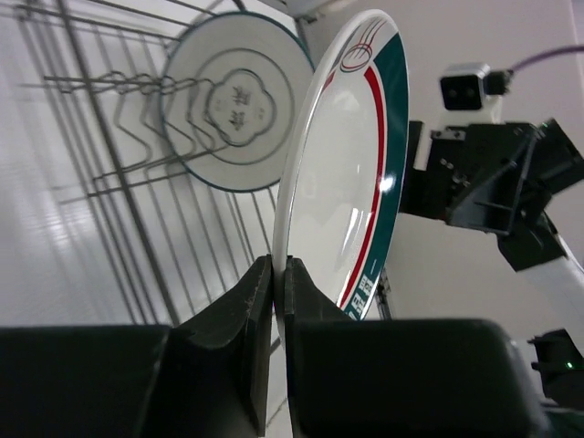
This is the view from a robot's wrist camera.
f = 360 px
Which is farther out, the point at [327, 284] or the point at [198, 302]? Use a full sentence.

Comparing the point at [198, 302] and the point at [327, 284], the more distant object is the point at [198, 302].

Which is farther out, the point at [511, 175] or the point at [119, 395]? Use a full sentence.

Comparing the point at [119, 395] and the point at [511, 175], the more distant object is the point at [511, 175].

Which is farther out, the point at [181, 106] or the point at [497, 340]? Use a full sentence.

Comparing the point at [497, 340] and the point at [181, 106], the more distant object is the point at [181, 106].

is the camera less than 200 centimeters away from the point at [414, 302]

yes

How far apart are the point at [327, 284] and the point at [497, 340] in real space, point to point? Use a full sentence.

The distance from the point at [327, 284] to the point at [497, 340] is 18.9 centimeters.

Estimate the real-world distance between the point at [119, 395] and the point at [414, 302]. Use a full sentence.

The distance from the point at [119, 395] to the point at [414, 302] is 105.2 centimeters.

